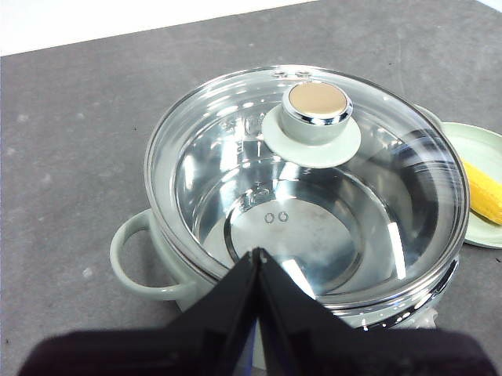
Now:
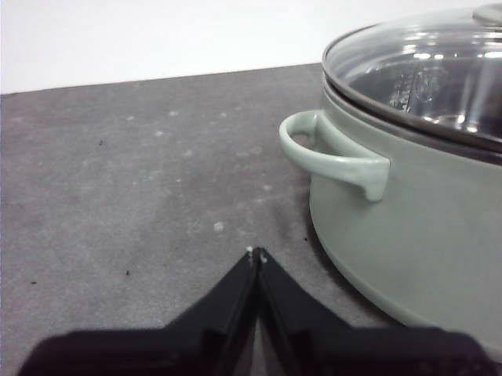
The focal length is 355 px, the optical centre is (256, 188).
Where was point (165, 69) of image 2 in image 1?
[3, 45]
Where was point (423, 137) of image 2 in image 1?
[210, 280]
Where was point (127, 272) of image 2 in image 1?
[6, 341]
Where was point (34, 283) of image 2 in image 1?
out of view
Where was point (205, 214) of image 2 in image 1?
[73, 259]
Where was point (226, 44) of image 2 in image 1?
[71, 10]
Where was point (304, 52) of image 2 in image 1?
[164, 12]
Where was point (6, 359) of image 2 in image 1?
out of view
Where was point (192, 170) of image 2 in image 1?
[54, 203]
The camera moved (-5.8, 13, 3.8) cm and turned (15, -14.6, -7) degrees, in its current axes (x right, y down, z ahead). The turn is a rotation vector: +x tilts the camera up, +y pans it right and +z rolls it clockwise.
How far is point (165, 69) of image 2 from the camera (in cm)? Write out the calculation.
Same point in image 1: (3, 45)
Lens distortion: small
With the camera's turn undone = (3, 45) rotated by (-15, 14.6, 7) degrees = (142, 136)
Disparity in y = 136 − 69 = 67 px
Pixels from centre = 136 − 188 = -52 px
Depth = (focal length × move down − pixels from centre × move ahead) / disparity = (355 × 13 − (-52) × 3.8) / 67 = (4615 − (-197.6)) / 67 = 4812.6 / 67 = 71.8 cm
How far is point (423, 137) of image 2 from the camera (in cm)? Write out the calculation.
Same point in image 1: (210, 280)
Lens distortion: small
With the camera's turn undone = (210, 280) rotated by (-15, 14.6, 7) degrees = (283, 387)
Disparity in y = 387 − 137 = 250 px
Pixels from centre = 387 − 188 = 199 px
Depth = (focal length × move down − pixels from centre × move ahead) / disparity = (355 × 13 − 199 × 3.8) / 250 = (4615 − 756.2) / 250 = 3858.8 / 250 = 15.4 cm
